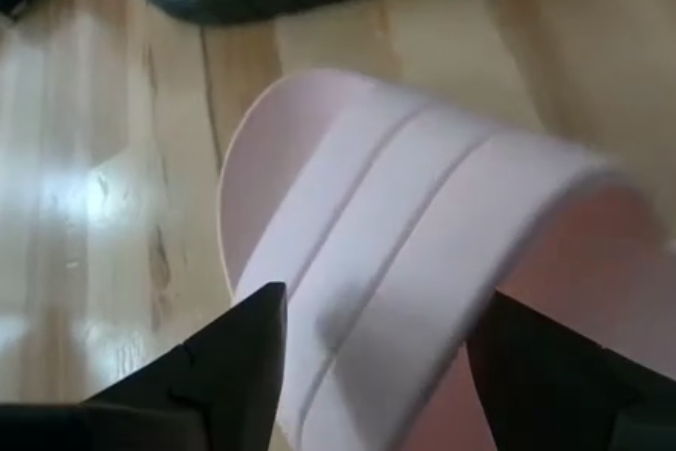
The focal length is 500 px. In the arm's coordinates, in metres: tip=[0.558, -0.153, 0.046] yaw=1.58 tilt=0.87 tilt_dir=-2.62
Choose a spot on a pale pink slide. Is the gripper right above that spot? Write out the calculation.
Pale pink slide: pixel (406, 205)
Spot straight below the gripper: (385, 309)
Error right in the image ≈ 0.008 m
Error up in the image ≈ 0.021 m
Image right, in the arm's axes = (cos(yaw), sin(yaw)) = (cos(1.58), sin(1.58)) = (-0.009, 1.000)
Image up, in the arm's axes = (-sin(yaw), cos(yaw)) = (-1.000, -0.009)
Move = error right × image right + error up × image up = 0.008 × (-0.009, 1.000) + 0.021 × (-1.000, -0.009) = (-0.021, 0.008) m
Target = tip + move = (0.558, -0.153) + (-0.021, 0.008) = (0.537, -0.145) m
Length of the move = √((-0.021)² + 0.008²) = 0.022 m
Lined up (within 0.02 m)? 0.022 ≥ 0.02, so no
